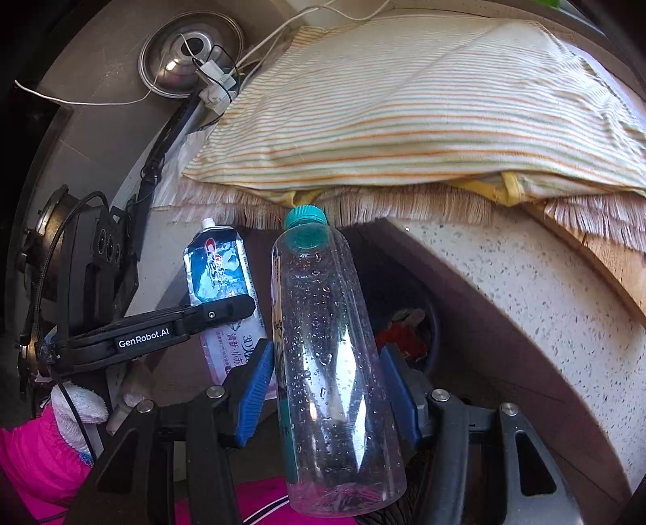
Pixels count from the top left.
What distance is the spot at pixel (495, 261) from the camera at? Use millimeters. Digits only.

123

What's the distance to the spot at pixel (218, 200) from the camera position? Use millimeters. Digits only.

260

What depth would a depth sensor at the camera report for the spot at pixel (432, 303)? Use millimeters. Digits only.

363

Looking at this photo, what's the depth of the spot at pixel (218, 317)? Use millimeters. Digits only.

167

